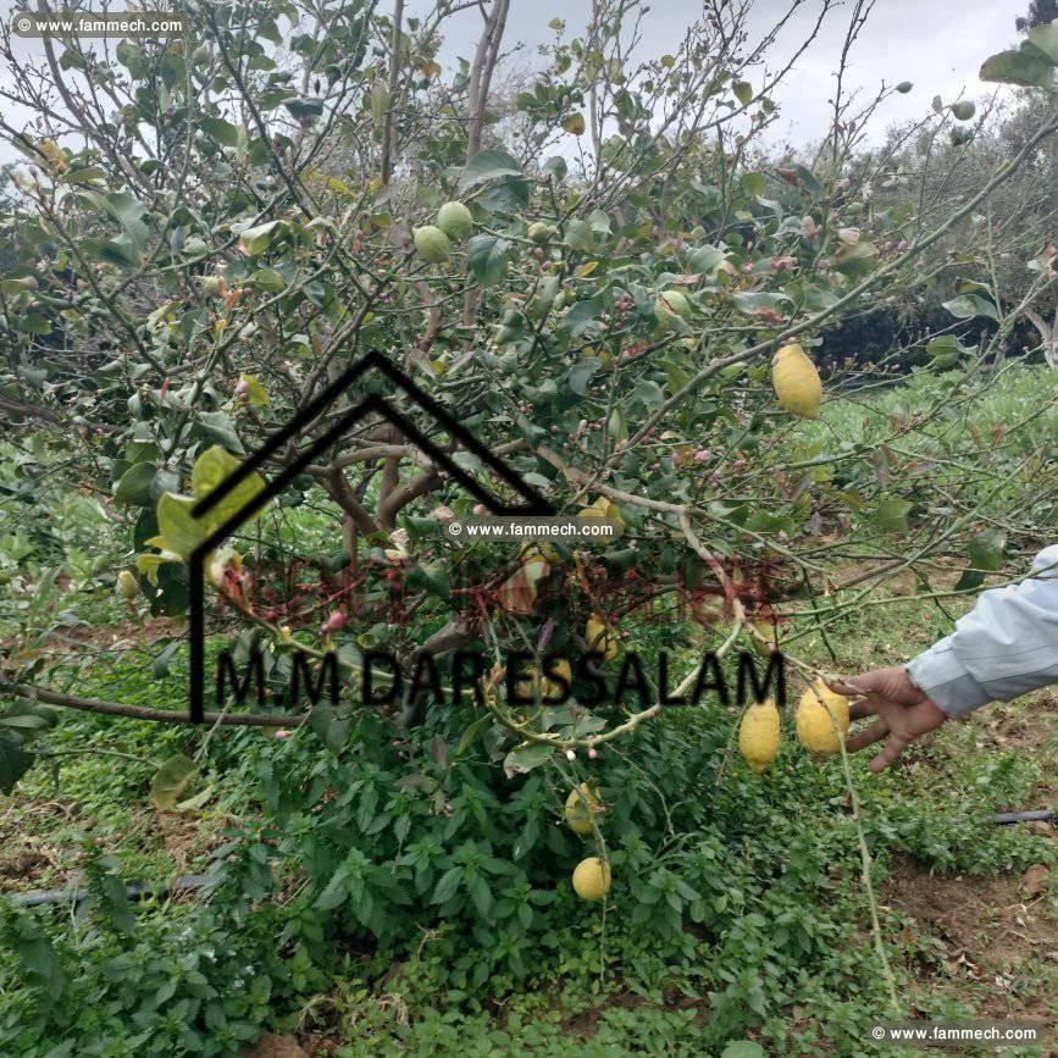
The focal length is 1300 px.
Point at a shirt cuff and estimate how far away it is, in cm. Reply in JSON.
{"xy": [947, 681], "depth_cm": 188.3}
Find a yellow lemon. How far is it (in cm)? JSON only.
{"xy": [821, 720], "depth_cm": 156.2}
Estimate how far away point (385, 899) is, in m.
2.099
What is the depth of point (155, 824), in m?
2.628
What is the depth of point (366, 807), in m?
2.095
